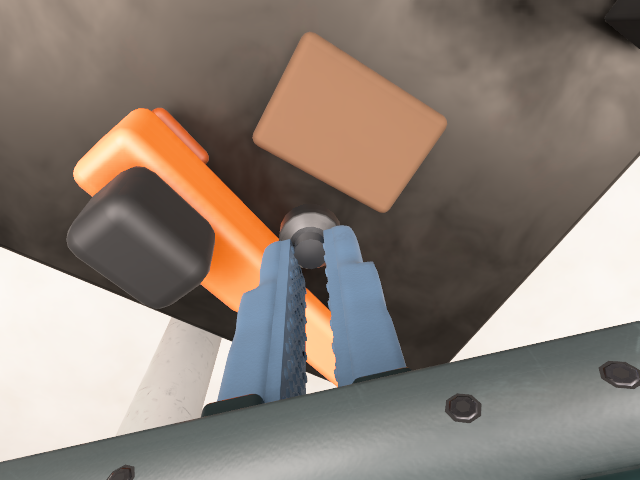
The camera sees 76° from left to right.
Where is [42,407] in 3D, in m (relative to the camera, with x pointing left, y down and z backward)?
(1.119, 0.675, -1.664)

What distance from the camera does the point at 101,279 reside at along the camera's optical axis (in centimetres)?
42.5

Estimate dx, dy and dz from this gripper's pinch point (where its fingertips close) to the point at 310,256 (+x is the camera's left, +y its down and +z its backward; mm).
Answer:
(1, 0, 7)

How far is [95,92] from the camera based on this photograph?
1.129 ft

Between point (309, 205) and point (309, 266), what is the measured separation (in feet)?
0.08

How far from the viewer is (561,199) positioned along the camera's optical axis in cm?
40.0

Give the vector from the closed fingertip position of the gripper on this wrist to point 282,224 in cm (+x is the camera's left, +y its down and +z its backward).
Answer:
(1.2, -1.2, -0.2)

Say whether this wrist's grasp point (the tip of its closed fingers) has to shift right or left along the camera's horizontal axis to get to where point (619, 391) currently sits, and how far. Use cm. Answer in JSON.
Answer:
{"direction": "right", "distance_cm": 4.0}

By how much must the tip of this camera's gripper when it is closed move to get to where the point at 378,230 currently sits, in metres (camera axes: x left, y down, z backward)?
(-0.060, -0.016, -0.256)

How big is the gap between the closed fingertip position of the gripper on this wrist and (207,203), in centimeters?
18.2

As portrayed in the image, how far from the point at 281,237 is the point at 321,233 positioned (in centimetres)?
1.5

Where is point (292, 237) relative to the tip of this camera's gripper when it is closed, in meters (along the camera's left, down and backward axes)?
(0.008, -0.007, 0.004)

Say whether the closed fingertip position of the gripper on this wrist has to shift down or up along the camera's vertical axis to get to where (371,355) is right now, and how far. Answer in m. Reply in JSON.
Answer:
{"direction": "down", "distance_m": 0.018}

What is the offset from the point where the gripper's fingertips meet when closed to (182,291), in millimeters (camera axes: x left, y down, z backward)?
(86, 27, -112)

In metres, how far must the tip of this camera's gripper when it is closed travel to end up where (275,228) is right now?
0.26

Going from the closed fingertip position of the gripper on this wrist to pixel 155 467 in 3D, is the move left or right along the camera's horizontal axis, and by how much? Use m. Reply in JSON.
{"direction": "left", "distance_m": 0.022}

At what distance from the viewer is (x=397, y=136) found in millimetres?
346

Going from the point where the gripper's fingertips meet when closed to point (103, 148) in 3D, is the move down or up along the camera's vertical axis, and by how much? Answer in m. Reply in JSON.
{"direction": "up", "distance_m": 0.067}

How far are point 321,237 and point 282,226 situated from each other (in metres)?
0.02

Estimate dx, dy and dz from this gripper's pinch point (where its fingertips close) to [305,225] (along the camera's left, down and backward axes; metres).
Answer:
(0.003, -0.011, 0.005)
